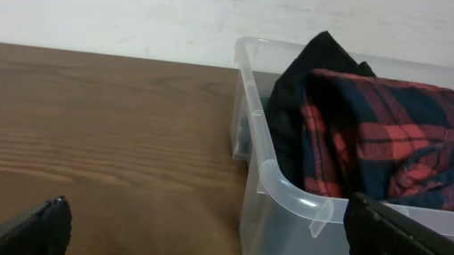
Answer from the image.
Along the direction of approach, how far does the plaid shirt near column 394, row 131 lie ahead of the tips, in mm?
About 106 mm.
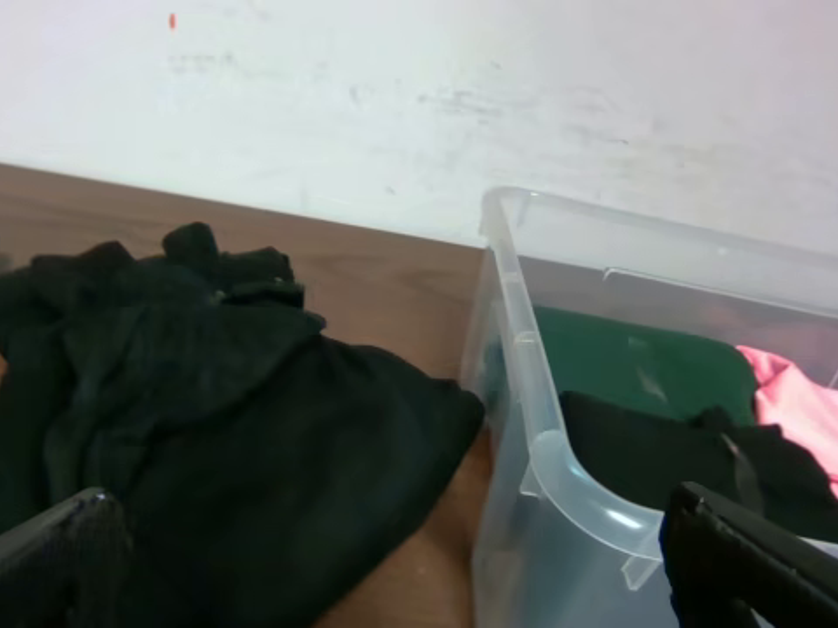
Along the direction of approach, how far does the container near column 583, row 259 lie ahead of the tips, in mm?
About 296 mm.
